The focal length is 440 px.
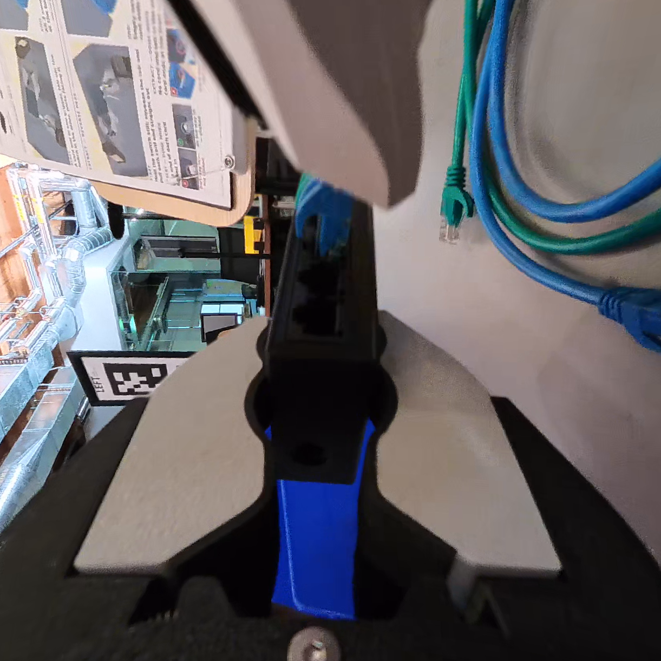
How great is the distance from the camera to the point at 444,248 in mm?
272

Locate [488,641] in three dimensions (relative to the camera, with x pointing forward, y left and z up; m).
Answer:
(0.049, -0.018, -0.036)

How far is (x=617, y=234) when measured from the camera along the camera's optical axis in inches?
5.52

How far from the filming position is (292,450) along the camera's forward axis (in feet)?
0.357

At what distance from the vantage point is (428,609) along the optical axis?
0.055m

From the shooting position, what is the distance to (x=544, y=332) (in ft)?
0.594

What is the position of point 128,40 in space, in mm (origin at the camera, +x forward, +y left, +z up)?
(442, 200, 283)

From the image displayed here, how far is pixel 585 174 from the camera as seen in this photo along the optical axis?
16.2cm

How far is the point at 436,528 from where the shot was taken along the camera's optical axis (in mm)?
65

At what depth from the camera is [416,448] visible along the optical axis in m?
0.080

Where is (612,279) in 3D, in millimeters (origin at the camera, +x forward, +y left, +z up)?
(149, -94, 16)

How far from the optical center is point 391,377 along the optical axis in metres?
0.099
